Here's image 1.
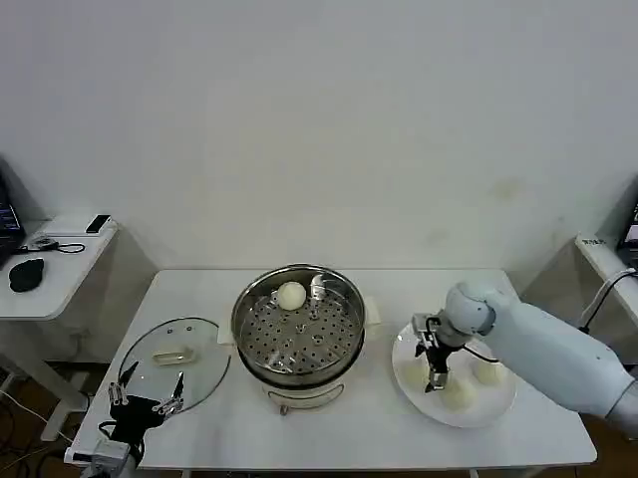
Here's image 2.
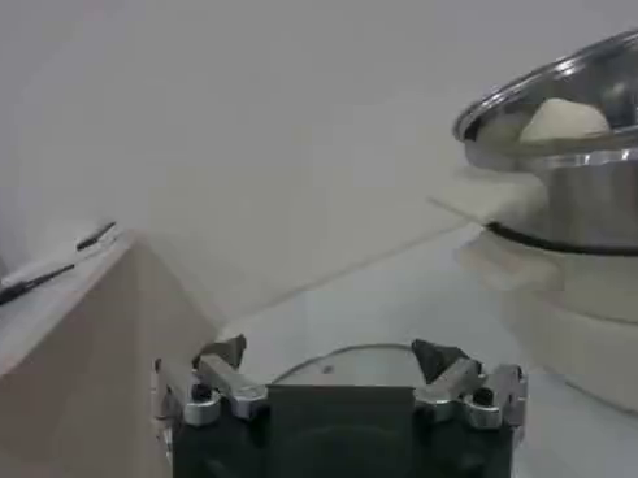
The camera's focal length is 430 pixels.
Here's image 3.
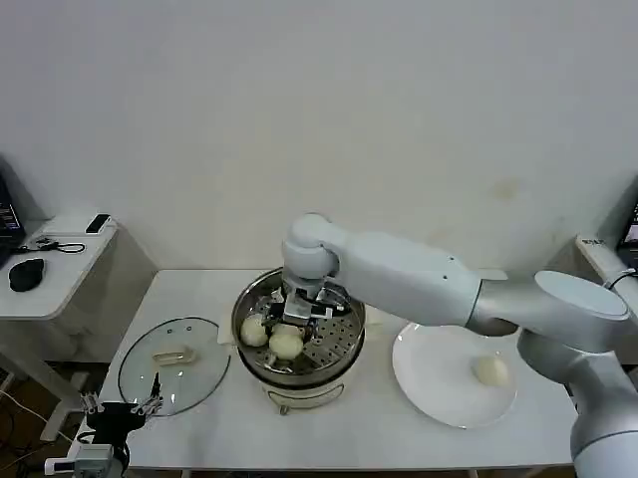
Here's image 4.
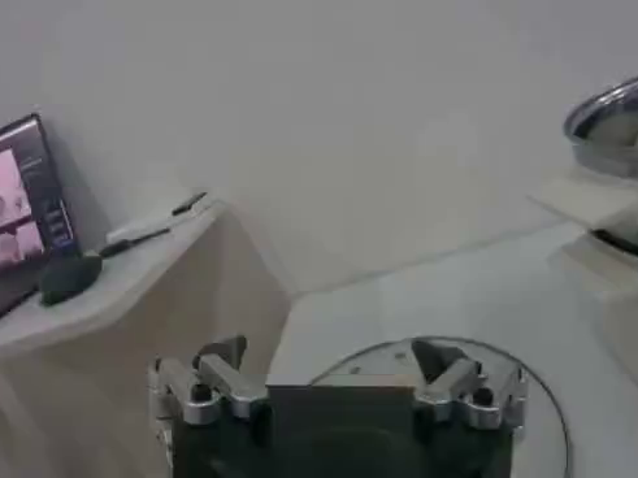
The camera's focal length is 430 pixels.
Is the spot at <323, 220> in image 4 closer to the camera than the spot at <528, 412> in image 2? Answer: No.
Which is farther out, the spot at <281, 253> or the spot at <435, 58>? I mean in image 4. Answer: The spot at <281, 253>.
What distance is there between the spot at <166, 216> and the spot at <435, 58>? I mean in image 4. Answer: 45.5 centimetres.
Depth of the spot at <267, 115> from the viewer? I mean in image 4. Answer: 65.0 centimetres.
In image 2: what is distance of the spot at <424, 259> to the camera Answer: 63.5 centimetres.
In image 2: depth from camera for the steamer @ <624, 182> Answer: 22.7 centimetres.
